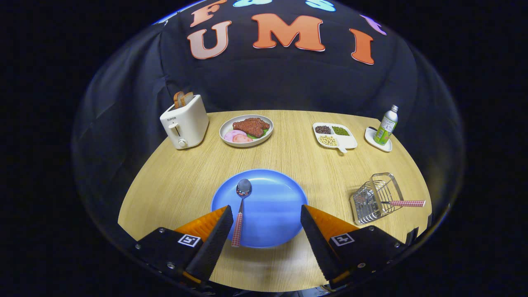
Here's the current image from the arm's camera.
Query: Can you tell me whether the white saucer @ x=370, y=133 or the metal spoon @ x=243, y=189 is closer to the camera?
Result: The metal spoon
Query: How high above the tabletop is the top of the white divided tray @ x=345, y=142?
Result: Roughly 2.6 centimetres
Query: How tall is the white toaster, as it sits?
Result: Roughly 15.8 centimetres
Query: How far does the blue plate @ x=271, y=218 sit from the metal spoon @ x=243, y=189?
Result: Roughly 9.6 centimetres
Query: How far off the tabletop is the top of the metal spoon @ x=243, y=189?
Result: Roughly 5.1 centimetres
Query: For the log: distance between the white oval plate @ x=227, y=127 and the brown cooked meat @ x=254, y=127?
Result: Roughly 12.1 centimetres
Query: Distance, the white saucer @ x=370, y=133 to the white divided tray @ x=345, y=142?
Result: Roughly 19.6 centimetres
